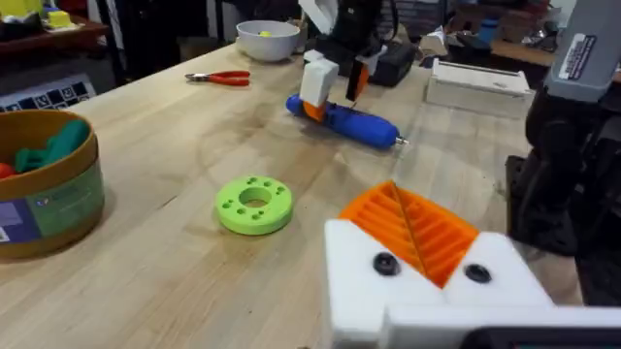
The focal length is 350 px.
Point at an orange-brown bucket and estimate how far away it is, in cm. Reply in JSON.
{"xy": [52, 195], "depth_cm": 31.5}
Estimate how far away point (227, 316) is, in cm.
30.8
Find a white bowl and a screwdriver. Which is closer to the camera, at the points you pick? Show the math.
White bowl: pixel (270, 48), depth ≈ 81.8 cm
Screwdriver: pixel (354, 124), depth ≈ 55.3 cm
Compare the depths: 55.3 < 81.8
Closer: screwdriver
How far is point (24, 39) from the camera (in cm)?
123.2
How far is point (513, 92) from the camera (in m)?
0.674
